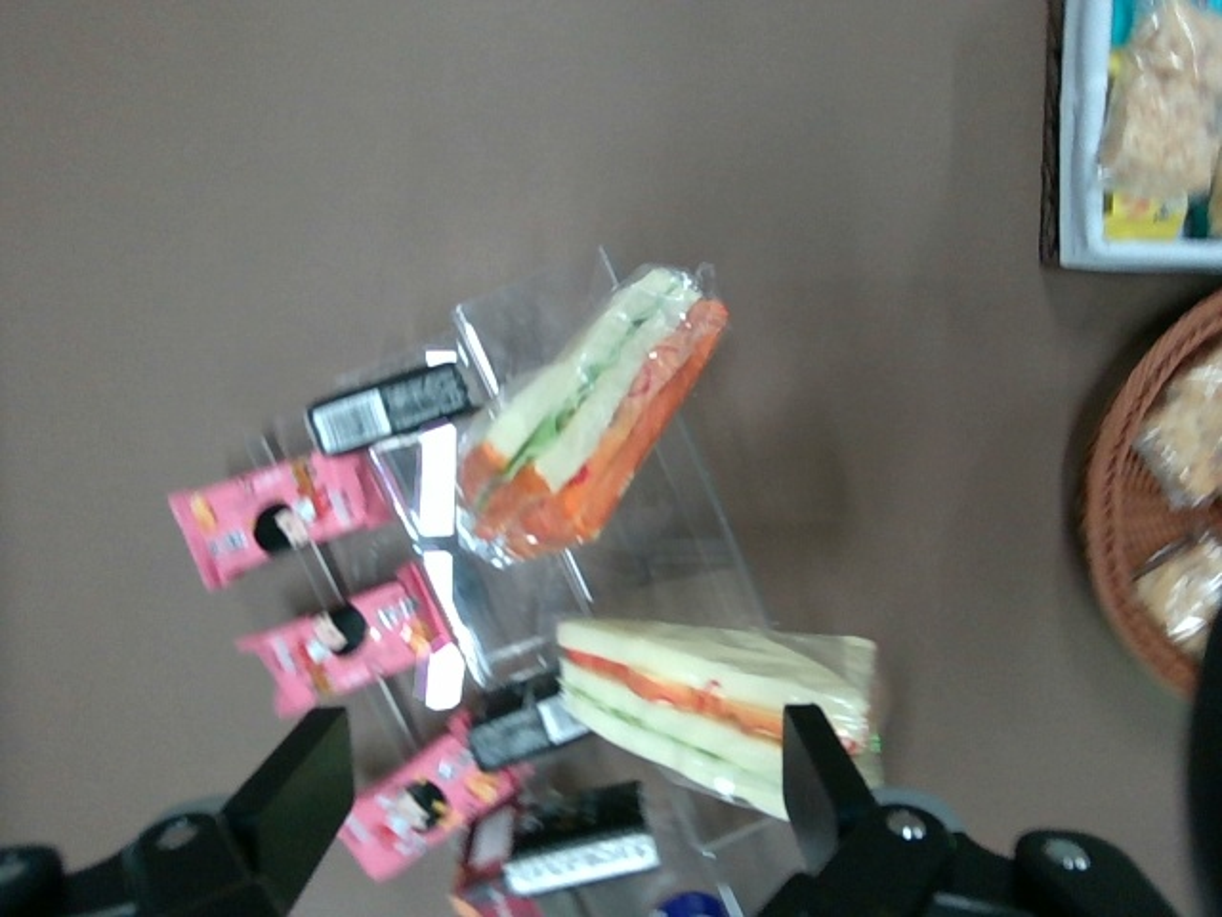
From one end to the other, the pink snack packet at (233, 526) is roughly 116 mm.
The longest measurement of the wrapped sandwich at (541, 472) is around 150 mm.
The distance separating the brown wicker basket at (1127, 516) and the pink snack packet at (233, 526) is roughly 563 mm.
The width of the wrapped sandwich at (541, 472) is 50 mm.
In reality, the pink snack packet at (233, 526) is 51 mm wide.
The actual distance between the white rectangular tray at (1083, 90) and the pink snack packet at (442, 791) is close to 577 mm.
